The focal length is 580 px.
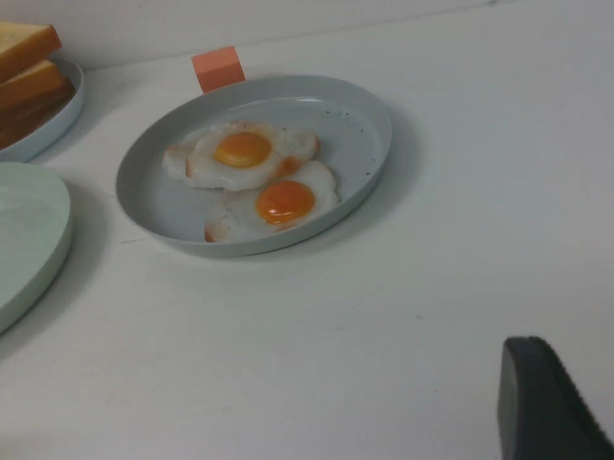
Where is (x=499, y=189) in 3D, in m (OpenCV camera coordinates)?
(0.117, -0.025, 0.345)

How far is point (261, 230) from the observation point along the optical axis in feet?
1.15

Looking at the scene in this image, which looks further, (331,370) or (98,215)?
(98,215)

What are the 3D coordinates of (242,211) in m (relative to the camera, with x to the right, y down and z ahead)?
(-0.040, -0.012, 0.368)

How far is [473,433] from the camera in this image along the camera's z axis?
23.8cm

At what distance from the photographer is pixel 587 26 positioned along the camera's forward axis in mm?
464

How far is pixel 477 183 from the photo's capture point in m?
0.35

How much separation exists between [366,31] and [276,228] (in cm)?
27.4

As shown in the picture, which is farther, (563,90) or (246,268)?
(563,90)

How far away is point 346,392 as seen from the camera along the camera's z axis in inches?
10.49

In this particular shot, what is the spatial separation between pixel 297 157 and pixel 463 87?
147 mm

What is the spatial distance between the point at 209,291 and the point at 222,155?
0.10 metres

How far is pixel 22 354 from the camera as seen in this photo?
0.33m

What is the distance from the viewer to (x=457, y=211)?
1.111 feet

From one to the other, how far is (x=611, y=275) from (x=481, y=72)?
222 mm

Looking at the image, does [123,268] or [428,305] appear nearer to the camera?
[428,305]

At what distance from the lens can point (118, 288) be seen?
0.35 m
